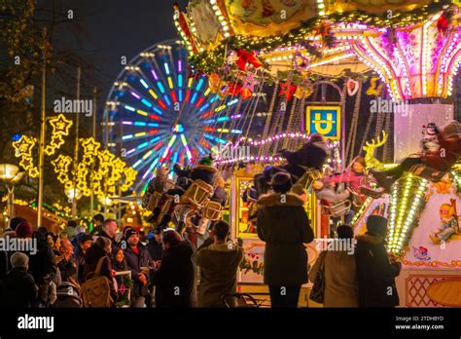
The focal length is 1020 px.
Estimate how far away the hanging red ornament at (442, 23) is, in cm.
1588.3
